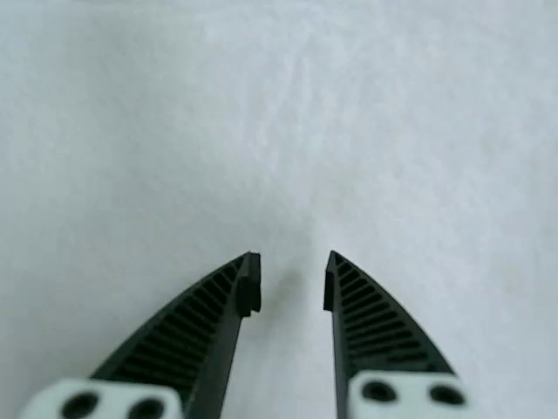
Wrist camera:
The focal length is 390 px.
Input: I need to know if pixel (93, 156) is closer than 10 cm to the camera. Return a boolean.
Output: False
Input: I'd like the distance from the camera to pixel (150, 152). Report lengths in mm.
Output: Roughly 159 mm from the viewpoint.
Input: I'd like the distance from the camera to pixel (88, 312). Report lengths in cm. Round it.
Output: Approximately 16 cm.
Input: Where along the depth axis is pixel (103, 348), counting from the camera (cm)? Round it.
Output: 16 cm or so.
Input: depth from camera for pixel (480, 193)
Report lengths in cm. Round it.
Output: The depth is 14 cm.
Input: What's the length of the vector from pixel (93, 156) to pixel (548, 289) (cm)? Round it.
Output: Straight line: 18 cm.
